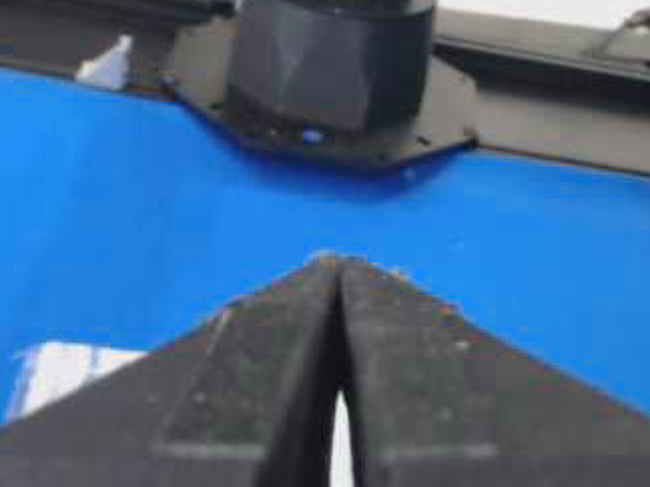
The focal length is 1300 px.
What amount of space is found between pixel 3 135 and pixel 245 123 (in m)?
0.135

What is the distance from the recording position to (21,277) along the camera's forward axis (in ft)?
2.027

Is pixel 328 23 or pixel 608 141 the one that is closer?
pixel 328 23

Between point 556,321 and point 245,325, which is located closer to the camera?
point 245,325

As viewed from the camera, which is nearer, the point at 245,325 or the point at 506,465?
the point at 506,465

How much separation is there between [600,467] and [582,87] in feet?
2.868

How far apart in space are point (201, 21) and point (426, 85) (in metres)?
0.193

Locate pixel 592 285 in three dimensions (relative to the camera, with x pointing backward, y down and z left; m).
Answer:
(-0.697, 0.023, -0.144)

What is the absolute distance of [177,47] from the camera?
0.825 metres

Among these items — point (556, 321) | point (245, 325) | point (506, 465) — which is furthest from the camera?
point (556, 321)

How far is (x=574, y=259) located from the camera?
2.350ft

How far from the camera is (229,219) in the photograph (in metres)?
0.692

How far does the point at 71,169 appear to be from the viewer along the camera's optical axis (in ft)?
2.328

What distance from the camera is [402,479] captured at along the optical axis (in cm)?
8.5

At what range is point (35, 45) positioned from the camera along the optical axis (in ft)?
2.840

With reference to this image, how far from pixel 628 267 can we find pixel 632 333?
6.7 cm

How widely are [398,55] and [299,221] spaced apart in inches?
4.60

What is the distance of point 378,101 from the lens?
2.468 ft

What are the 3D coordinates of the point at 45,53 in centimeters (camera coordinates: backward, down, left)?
(-85.9, -12.5, 18.3)

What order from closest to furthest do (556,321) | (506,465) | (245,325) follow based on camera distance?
1. (506,465)
2. (245,325)
3. (556,321)

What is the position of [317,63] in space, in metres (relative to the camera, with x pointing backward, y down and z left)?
(-0.730, -0.101, 0.004)

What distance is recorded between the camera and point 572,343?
0.647 m
